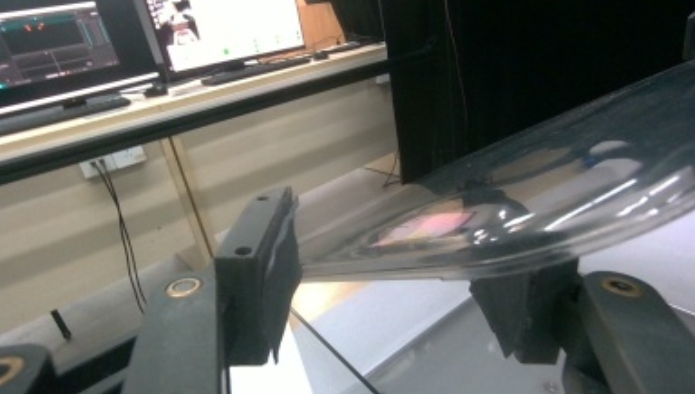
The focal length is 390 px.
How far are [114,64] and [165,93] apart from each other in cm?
20.3

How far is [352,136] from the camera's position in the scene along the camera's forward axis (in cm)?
168.7

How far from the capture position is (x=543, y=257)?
7.4 cm

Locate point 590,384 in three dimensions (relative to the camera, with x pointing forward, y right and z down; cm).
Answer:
(6.9, 4.3, 3.3)

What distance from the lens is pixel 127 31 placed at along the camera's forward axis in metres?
1.358

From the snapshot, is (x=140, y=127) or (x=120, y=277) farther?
(x=120, y=277)

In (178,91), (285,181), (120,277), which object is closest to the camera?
(120,277)

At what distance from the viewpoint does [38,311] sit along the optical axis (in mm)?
1122

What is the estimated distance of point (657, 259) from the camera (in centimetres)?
30.7

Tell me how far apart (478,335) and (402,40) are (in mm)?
1183

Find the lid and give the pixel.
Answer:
[543, 201]

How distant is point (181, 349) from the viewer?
5.6 centimetres

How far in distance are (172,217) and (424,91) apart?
0.961 metres

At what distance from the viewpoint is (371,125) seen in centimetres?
174.1

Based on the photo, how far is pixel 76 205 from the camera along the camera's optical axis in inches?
43.39

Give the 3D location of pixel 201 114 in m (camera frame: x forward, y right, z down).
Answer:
(0.921, -0.345, -0.195)

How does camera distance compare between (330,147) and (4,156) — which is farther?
(330,147)

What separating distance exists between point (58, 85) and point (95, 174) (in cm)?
44.7
